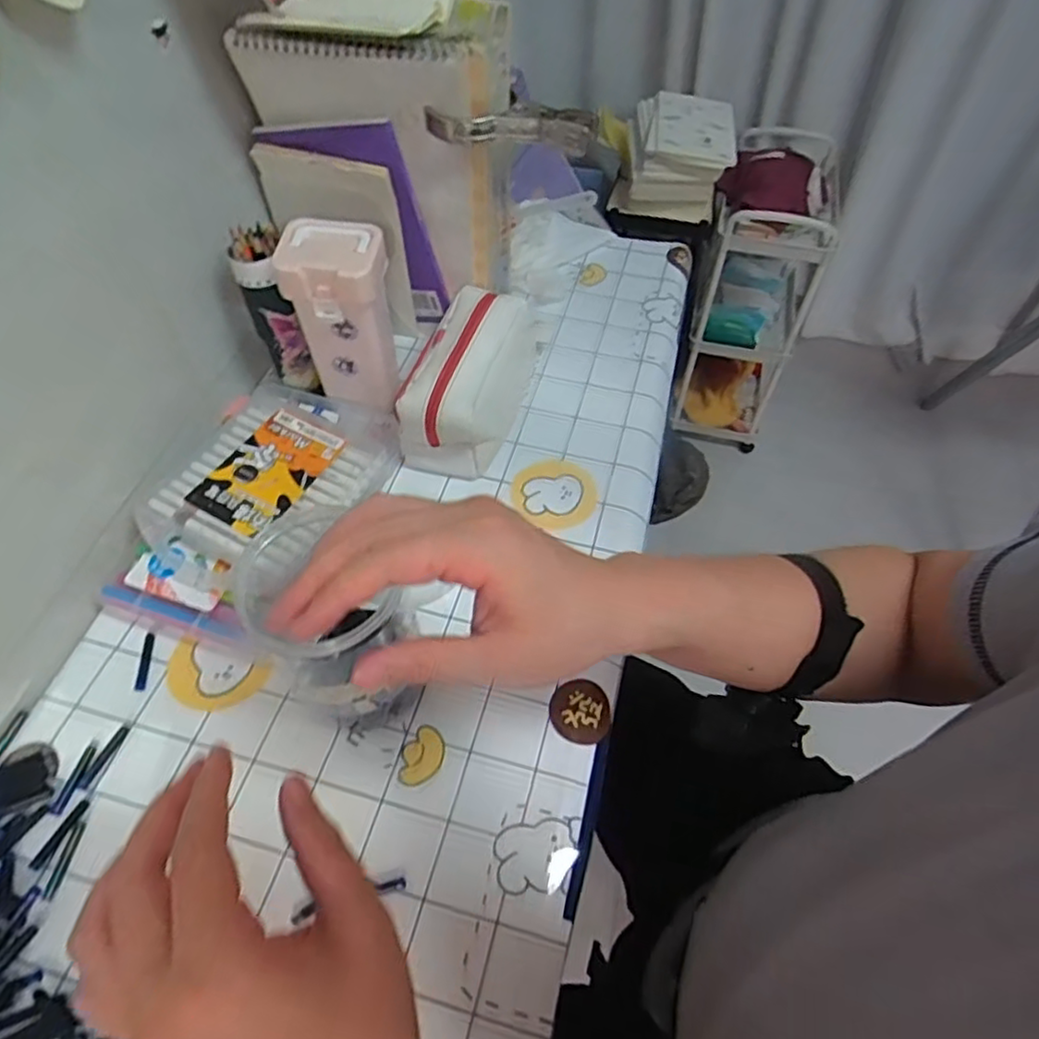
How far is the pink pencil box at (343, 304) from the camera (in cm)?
59.6
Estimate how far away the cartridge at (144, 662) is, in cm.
51.6
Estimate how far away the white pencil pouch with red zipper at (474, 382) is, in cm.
64.3
